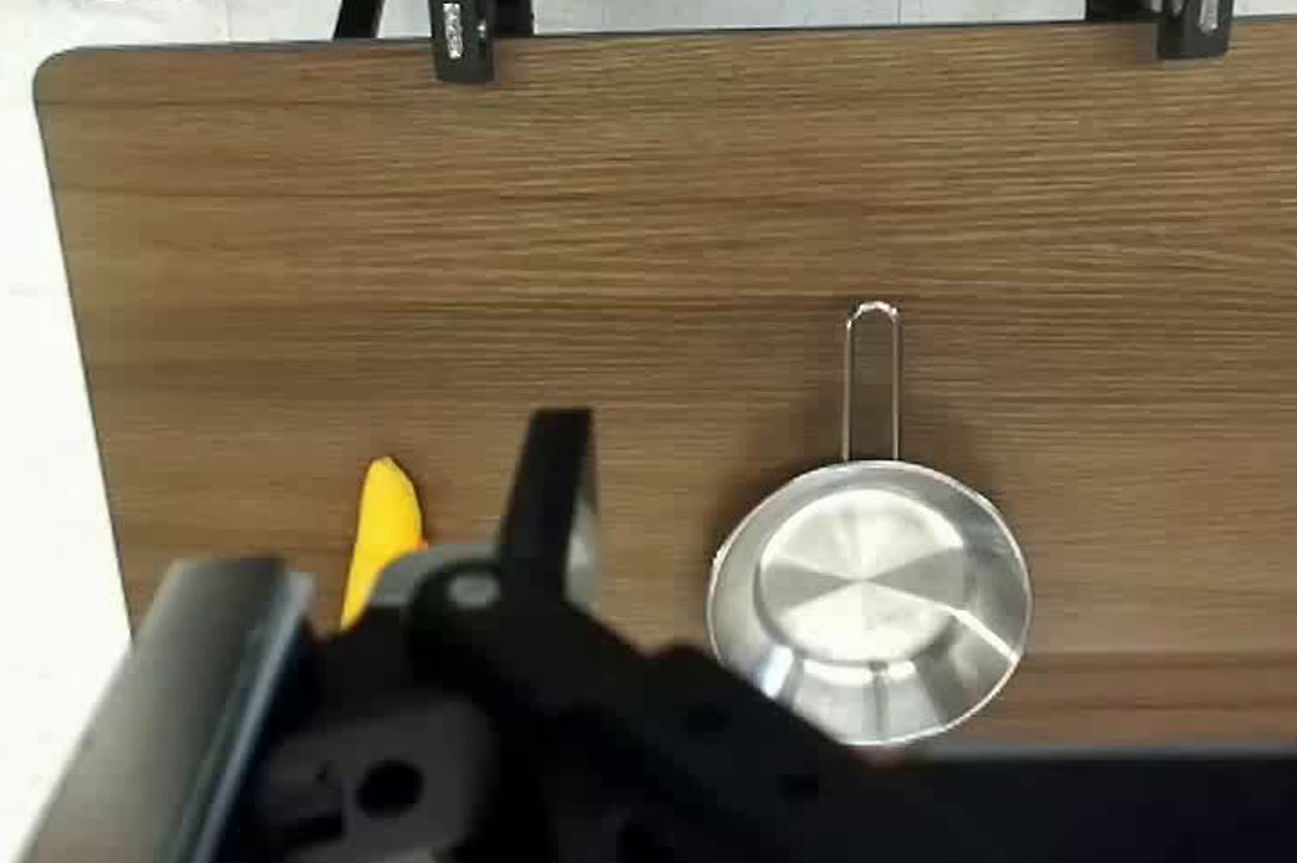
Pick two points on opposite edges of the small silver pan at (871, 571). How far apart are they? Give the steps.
Actual size ~ 11.6 cm
Edges: (792, 481), (1031, 613)
Size in pixels = sqrt((1031 - 792)**2 + (613 - 481)**2) = 273 px
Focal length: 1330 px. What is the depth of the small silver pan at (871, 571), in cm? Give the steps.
Depth = focal length * actual size / size in pixels = 1330 * 11.6 / 273 = 56.5 cm
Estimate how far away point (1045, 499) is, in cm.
57.7
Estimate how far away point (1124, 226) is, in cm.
53.0
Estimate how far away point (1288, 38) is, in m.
0.501
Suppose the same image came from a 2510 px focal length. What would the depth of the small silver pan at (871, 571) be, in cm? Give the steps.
Depth = focal length * actual size / size in pixels = 2510 * 11.6 / 273 = 106.7 cm
